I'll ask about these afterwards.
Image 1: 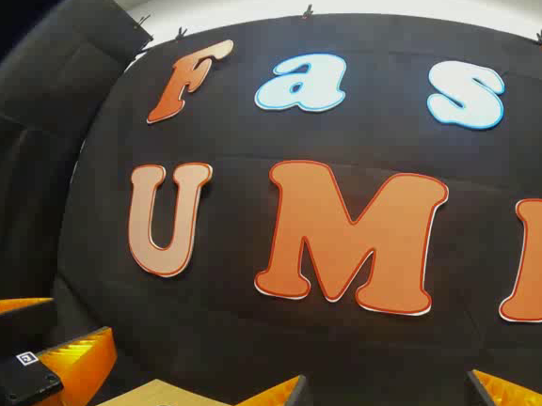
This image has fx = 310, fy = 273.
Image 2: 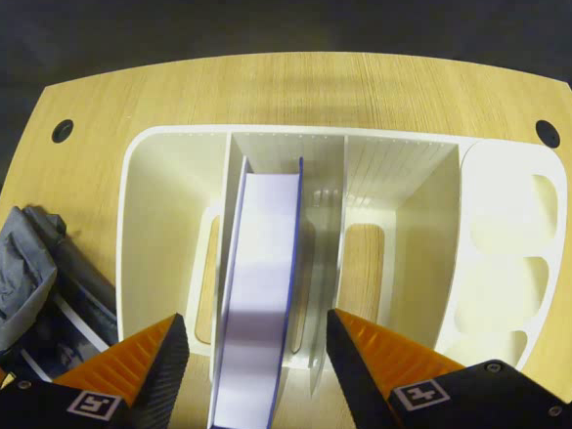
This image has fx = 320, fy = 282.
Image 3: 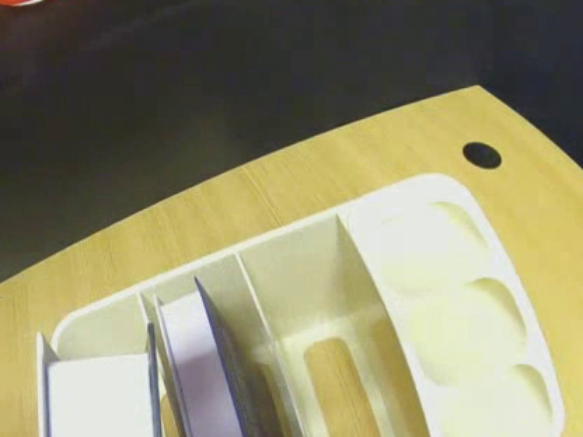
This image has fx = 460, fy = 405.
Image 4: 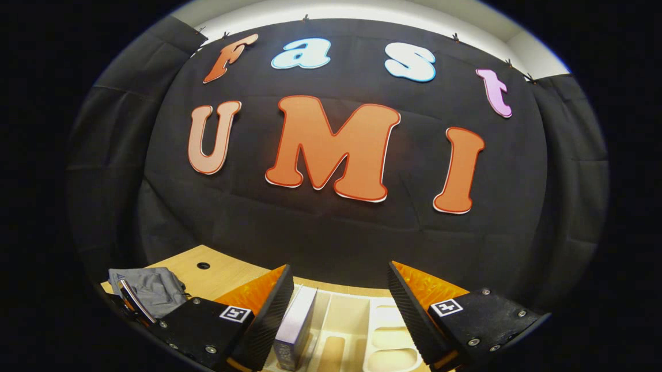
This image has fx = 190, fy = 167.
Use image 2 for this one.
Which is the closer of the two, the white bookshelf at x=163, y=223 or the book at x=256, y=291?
book

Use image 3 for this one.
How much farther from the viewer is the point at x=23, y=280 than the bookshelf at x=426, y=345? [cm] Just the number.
29.4

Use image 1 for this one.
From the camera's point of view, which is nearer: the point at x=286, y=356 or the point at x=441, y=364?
point at x=441, y=364

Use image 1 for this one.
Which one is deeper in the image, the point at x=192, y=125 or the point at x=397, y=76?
point at x=192, y=125

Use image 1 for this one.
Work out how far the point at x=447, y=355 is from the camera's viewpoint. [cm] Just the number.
43.8

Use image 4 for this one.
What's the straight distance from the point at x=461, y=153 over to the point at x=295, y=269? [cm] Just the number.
68.9

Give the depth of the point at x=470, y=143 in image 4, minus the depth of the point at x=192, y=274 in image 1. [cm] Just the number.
-22.6

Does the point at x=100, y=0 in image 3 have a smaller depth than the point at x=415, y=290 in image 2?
No.

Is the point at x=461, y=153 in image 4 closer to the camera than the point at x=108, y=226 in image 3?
Yes.

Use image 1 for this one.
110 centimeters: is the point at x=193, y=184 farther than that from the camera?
No.

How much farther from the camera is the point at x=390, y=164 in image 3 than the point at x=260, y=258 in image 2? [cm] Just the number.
47.4

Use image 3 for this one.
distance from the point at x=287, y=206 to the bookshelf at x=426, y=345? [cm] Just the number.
33.8

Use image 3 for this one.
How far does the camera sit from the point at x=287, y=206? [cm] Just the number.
59.0

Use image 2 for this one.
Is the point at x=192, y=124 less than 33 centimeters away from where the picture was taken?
No.

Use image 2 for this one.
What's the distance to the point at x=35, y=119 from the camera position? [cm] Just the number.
46.8

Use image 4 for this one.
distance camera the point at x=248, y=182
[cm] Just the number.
54.0

